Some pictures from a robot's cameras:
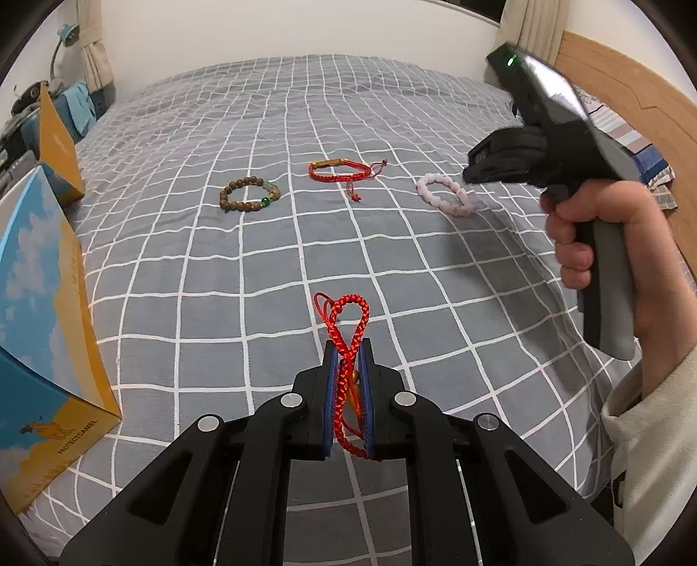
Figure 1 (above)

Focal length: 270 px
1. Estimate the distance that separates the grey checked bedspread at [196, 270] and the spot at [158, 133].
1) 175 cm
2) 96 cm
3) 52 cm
3
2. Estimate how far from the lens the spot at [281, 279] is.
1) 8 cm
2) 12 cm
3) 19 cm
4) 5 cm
3
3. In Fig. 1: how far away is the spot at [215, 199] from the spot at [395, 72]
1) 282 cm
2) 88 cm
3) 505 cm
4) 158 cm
2
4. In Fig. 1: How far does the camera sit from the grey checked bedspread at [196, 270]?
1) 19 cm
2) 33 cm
1
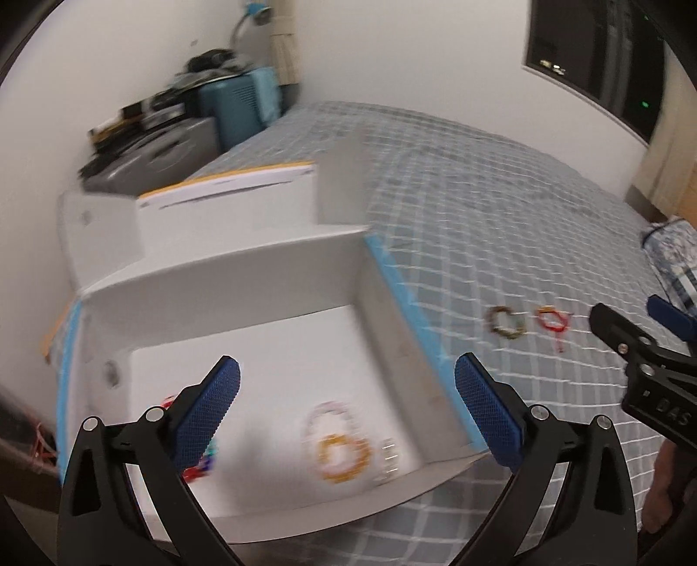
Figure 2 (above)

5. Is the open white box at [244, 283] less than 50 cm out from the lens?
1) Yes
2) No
1
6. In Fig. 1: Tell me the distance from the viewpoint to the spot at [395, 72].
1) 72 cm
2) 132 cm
1
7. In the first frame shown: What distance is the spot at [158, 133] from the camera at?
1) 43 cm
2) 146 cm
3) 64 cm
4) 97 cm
1
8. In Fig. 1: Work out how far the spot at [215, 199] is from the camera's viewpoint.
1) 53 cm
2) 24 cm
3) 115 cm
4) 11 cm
2
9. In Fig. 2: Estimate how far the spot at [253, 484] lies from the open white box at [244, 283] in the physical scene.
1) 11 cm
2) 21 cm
2
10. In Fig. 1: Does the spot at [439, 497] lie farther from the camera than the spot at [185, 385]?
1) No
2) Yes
1
